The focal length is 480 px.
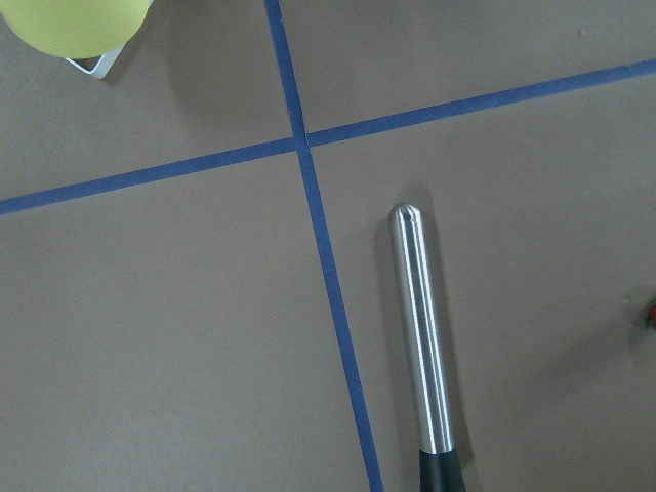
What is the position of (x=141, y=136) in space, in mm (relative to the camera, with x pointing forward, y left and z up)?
(336, 132, 79)

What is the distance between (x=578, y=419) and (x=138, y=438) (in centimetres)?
32.6

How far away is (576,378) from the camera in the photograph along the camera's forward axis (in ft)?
1.14

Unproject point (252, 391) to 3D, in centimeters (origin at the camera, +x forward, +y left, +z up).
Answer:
(35.0, 5.6, -10.4)

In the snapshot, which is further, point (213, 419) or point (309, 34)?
point (213, 419)

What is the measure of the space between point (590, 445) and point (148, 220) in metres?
0.36

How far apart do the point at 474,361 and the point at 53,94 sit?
35.5 cm

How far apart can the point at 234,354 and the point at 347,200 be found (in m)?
0.14

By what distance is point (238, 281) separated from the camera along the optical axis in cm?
34.4

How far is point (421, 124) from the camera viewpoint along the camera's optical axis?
1.100ft

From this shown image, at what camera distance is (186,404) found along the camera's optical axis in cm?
35.1

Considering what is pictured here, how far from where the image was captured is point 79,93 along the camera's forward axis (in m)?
0.33

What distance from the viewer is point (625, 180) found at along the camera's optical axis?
1.108ft

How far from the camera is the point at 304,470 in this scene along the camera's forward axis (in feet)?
1.16

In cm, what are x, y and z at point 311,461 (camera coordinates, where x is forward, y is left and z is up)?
(35.4, 1.3, -15.8)

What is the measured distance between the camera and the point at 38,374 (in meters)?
0.35

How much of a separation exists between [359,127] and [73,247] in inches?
8.74

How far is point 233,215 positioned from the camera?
34.0 centimetres

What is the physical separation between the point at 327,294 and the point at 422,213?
90 mm
